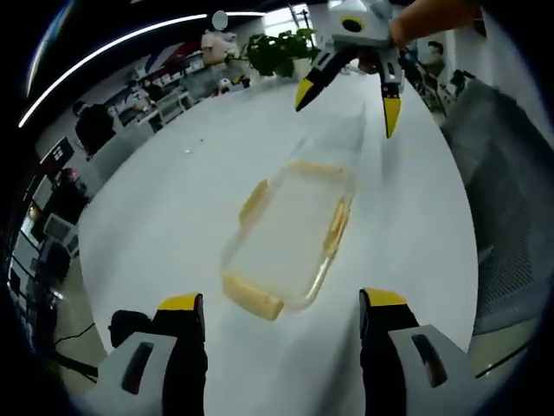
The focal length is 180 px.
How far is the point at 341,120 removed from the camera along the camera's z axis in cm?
35.0

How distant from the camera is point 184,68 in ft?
9.624

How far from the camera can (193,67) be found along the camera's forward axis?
305.8 cm

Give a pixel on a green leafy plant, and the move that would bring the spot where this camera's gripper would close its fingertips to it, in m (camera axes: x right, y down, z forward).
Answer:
(279, 50), offset (-0.007, -0.706, 0.430)

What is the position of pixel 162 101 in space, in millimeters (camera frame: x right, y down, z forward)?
(-1811, -1620, 2002)

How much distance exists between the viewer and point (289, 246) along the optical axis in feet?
0.625

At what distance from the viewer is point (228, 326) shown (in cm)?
14.6

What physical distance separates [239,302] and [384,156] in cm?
28.4

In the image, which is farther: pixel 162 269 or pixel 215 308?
pixel 162 269

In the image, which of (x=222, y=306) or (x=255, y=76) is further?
(x=255, y=76)

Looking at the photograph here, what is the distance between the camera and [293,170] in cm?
27.0

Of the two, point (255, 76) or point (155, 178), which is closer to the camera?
point (155, 178)

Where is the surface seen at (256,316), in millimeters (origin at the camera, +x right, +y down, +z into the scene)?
(-23, 100, 149)

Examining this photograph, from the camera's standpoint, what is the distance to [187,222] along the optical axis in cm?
25.0

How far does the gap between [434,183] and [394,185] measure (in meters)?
0.073

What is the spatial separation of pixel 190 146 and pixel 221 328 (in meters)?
0.461

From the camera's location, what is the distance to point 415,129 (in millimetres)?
288

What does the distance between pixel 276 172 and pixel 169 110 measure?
2931mm
